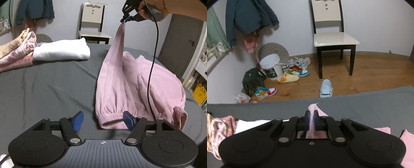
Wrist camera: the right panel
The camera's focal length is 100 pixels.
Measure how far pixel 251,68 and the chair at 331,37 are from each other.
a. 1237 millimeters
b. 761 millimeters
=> a
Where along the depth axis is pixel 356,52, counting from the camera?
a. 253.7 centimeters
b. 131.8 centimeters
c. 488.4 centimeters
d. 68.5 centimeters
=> b
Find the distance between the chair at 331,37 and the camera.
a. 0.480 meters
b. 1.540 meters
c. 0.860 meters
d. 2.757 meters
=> c
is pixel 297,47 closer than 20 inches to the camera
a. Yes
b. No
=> b
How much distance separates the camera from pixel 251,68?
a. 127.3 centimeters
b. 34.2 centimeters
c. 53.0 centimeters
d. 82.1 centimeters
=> a
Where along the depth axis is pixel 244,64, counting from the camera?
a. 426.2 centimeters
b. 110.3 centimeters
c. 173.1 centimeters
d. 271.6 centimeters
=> b
